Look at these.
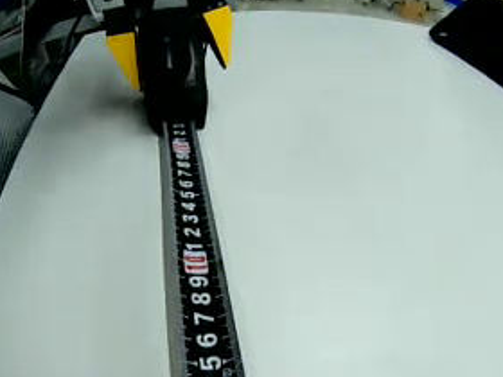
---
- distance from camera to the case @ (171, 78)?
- Close to 25.6 centimetres.
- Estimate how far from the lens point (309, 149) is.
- Estimated at 26.0 centimetres.
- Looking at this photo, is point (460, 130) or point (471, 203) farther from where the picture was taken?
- The more distant is point (460, 130).
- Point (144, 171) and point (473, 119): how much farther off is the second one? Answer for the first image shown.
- About 9.1 centimetres.
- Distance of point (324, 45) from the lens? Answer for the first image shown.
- Depth: 44.0 centimetres.
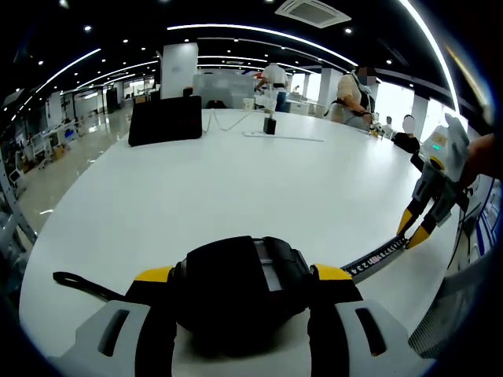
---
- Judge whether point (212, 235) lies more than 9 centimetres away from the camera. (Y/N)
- Y
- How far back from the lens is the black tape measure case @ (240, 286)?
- Approximately 6.2 centimetres.
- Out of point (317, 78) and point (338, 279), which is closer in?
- The closer one is point (338, 279).
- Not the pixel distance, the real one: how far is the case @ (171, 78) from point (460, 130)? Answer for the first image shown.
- Somewhere around 24.7 centimetres.
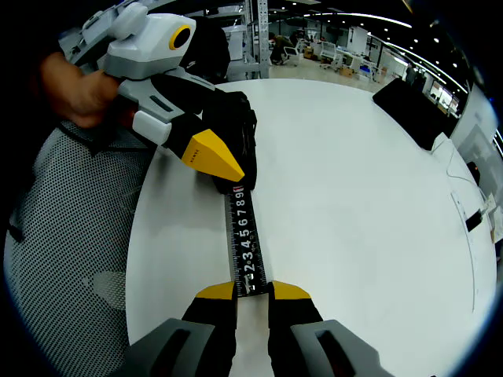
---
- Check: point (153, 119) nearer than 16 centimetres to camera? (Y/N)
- Y
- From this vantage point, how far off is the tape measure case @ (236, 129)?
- About 14.2 centimetres.
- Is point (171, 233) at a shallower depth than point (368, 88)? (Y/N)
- Y
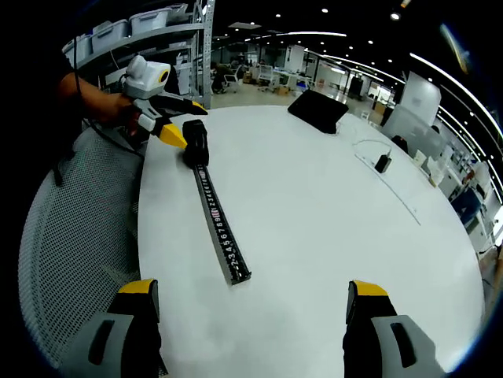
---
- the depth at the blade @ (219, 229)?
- Maybe 22.1 centimetres.
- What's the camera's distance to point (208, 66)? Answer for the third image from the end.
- It's 495.0 centimetres away.
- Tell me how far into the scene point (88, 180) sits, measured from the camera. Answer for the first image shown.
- Somewhere near 23.3 centimetres.
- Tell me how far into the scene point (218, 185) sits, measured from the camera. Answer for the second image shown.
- About 27.7 centimetres from the camera.
